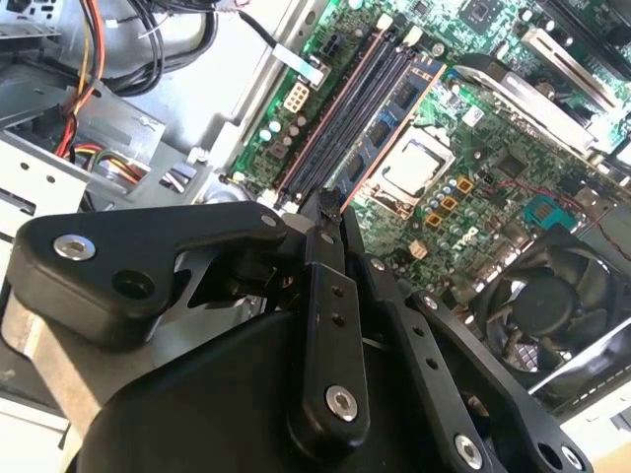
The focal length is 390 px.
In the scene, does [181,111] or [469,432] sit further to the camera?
[181,111]

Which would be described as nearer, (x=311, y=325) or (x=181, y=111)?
(x=311, y=325)

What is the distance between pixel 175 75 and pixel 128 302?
0.892 feet

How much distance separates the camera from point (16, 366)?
0.242ft

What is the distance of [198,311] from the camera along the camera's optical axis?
0.101 meters

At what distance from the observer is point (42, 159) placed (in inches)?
6.16

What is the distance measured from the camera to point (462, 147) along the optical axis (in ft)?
0.995

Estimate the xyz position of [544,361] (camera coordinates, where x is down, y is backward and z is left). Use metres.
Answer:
(0.077, -0.238, -0.142)

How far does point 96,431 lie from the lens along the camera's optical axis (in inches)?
2.00

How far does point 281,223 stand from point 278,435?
2.69 inches

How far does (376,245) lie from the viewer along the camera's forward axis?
0.347 meters

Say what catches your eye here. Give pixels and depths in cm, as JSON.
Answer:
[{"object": "black fan", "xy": [543, 295], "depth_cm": 26.2}, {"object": "ram", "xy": [394, 128], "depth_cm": 28.7}]

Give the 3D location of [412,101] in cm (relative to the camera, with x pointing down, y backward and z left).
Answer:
(-9.6, -28.0, -7.1)

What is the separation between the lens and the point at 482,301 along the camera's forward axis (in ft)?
1.008

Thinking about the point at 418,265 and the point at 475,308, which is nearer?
the point at 475,308

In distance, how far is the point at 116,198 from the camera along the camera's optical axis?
220 mm

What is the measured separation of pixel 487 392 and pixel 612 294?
0.184 m

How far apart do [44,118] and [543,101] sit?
0.975ft
